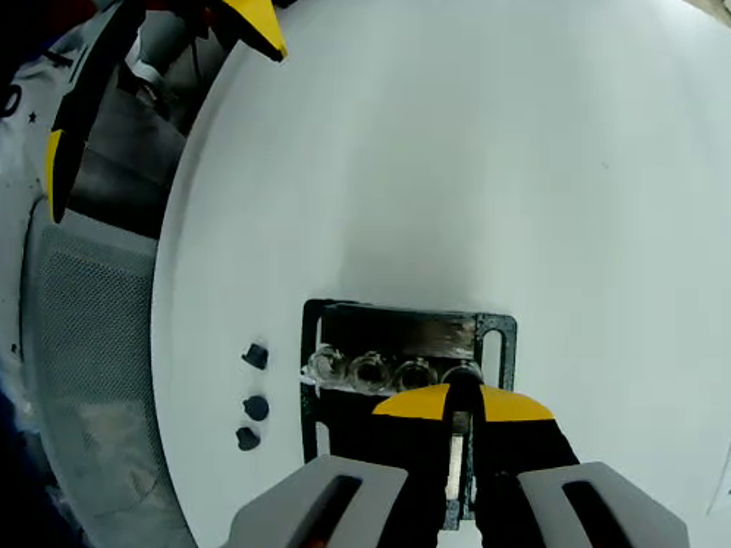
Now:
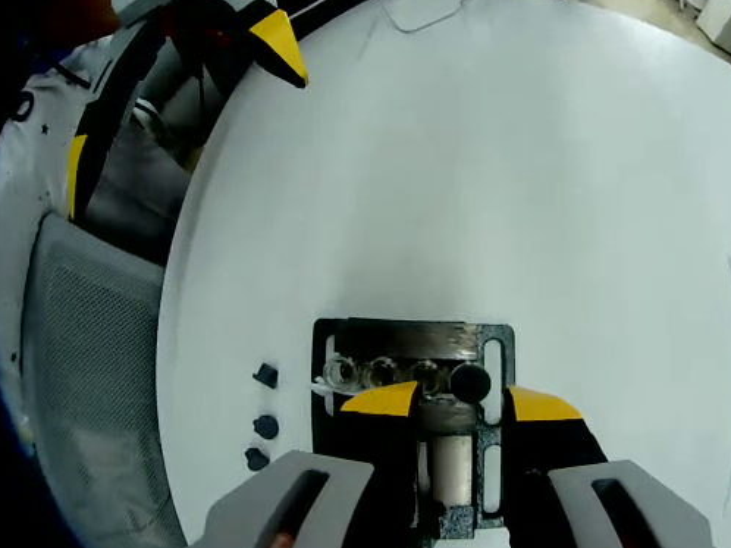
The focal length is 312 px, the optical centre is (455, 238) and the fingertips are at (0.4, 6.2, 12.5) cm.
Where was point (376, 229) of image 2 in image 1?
[374, 206]
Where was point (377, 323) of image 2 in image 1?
[369, 312]
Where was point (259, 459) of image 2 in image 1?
[249, 438]
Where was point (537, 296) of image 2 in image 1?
[545, 285]
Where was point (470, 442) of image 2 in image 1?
[461, 439]
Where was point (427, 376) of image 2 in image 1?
[419, 375]
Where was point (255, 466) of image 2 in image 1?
[246, 446]
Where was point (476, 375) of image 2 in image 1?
[468, 377]
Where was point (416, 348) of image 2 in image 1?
[409, 345]
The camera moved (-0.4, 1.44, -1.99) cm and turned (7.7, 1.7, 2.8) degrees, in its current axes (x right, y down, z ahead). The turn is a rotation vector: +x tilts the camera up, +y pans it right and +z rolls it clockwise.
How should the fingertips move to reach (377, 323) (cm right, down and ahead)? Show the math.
Match in image 1: (369, 312)
Lens distortion: small
With the camera's turn undone = (369, 312) rotated by (-7.7, -1.7, -2.8) degrees = (360, 364)
Disparity in y = 364 - 323 = 41 px
Pixels from centre = 364 - 238 = 126 px
Depth = (focal length × move down - pixels from centre × move ahead) / disparity = (312 × 1.44 - 126 × (-1.99)) / 41 = (449.28 - (-250.74)) / 41 = 700.02 / 41 = 17.1 cm
Right of the camera ≈ -4.4 cm
Down from the camera ≈ 4.9 cm
Offset = (right, down, depth) - fingertips = (-4.4, 4.9, 17.1) - (0.4, 6.2, 12.5) = (-4.8, -1.3, 4.6) cm
If I closed now, would that point be between the fingertips? no
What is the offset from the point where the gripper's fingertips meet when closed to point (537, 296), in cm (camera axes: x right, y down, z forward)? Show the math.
Match in image 1: (545, 285)
Lens distortion: small
With the camera's turn undone = (545, 285) rotated by (-7.7, -1.7, -2.8) degrees = (541, 324)
Disparity in y = 324 - 296 = 28 px
Pixels from centre = 324 - 238 = 86 px
Depth = (focal length × move down - pixels from centre × move ahead) / disparity = (312 × 1.44 - 86 × (-1.99)) / 28 = (449.28 - (-171.14)) / 28 = 620.42 / 28 = 22.2 cm
Right of the camera ≈ 6.1 cm
Down from the camera ≈ 4.2 cm
Offset = (right, down, depth) - fingertips = (6.1, 4.2, 22.2) - (0.4, 6.2, 12.5) = (5.7, -2.0, 9.7) cm
If I closed now, would that point be between the fingertips? no
